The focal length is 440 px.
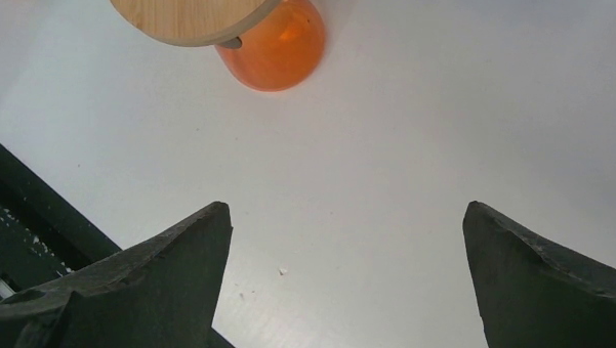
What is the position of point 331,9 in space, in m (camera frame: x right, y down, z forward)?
(0.021, -0.142, 0.378)

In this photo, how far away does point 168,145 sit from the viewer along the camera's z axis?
1.316 feet

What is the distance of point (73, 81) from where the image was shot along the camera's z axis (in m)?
0.43

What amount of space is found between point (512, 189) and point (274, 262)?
196 millimetres

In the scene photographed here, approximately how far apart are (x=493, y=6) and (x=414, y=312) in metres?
0.25

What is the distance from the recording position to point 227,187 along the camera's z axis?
38.3 cm

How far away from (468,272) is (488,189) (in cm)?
6.5

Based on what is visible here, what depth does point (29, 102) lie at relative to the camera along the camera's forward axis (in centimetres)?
44.5

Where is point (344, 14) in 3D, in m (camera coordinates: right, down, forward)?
(0.032, -0.137, 0.374)

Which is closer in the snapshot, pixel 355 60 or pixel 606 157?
pixel 606 157

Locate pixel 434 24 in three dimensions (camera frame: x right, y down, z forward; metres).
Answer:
(0.104, -0.124, 0.353)

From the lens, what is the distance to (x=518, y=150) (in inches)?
12.78

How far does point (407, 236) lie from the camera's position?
33.9cm

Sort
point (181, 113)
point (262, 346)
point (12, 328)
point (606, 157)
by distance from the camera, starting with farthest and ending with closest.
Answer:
point (181, 113) > point (262, 346) > point (606, 157) > point (12, 328)

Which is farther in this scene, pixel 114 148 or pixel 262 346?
pixel 114 148

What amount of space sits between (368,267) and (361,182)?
2.63 inches

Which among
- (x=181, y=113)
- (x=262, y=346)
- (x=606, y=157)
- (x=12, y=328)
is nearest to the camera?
(x=12, y=328)

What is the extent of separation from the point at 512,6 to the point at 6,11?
19.06 inches

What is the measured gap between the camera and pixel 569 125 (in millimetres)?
317

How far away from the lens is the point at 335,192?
1.174 feet

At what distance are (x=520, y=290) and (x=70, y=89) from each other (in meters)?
0.45

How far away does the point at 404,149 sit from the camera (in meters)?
0.35

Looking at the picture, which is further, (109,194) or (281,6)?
(109,194)
